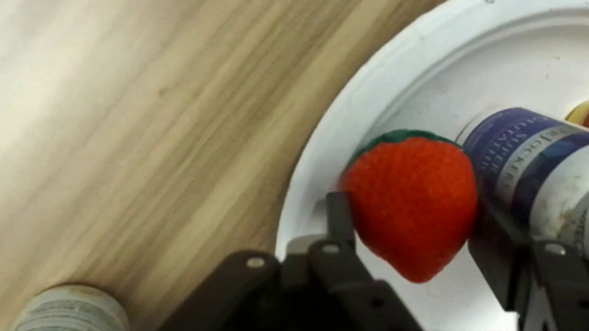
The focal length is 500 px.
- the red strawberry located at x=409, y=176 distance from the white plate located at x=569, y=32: 4 inches
